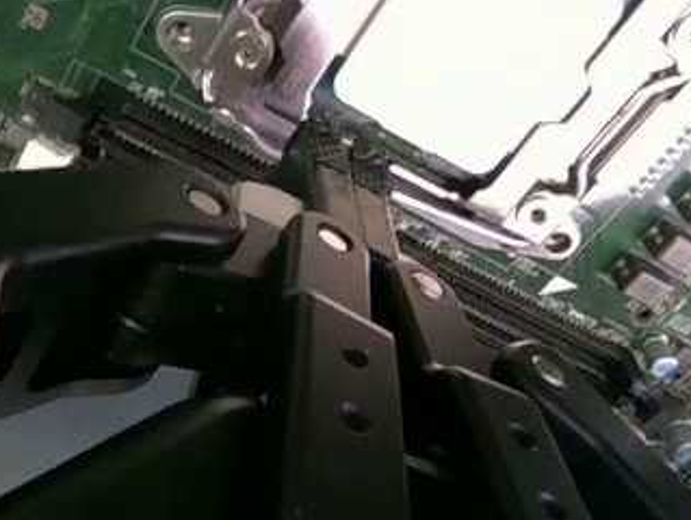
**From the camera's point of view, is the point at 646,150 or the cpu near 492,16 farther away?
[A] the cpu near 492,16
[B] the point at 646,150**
[B]

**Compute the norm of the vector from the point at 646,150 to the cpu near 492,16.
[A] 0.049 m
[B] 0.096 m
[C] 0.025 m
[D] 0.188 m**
[A]

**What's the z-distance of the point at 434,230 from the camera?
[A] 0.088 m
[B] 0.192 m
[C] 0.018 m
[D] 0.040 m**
[B]

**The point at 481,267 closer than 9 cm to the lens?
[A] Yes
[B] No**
[B]

